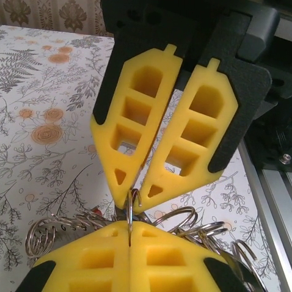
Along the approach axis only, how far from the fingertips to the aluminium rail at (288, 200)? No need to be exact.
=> 14 cm
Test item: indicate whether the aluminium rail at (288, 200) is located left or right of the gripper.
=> right
